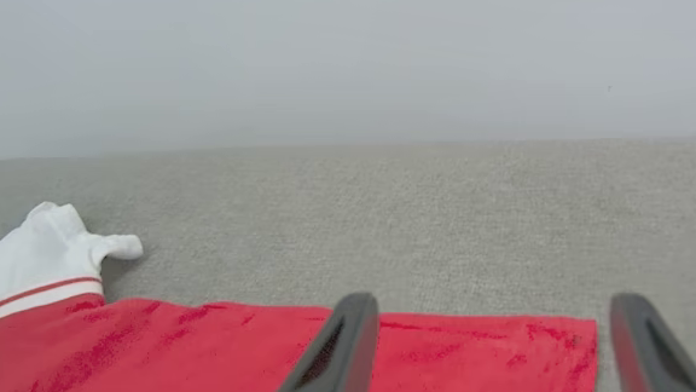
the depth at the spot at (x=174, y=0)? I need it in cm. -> That's 66.8 cm.
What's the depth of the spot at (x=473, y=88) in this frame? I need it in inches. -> Estimated at 23.7 in.
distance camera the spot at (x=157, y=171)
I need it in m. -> 0.539 m, roughly.
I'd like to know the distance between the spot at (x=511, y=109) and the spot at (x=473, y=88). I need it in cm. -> Just about 4.4 cm.
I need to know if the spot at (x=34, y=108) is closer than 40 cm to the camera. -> No
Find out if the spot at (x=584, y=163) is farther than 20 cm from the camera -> Yes
